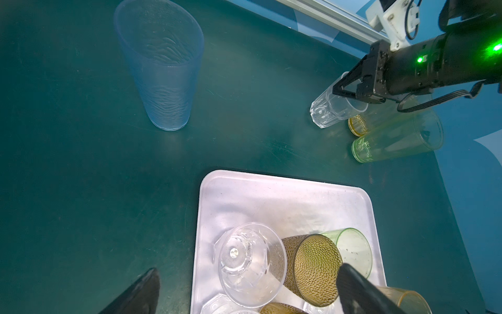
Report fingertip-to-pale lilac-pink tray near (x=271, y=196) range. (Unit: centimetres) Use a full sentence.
Measured at the fingertips, my distance to the pale lilac-pink tray near (x=271, y=196) is 23.2 centimetres.
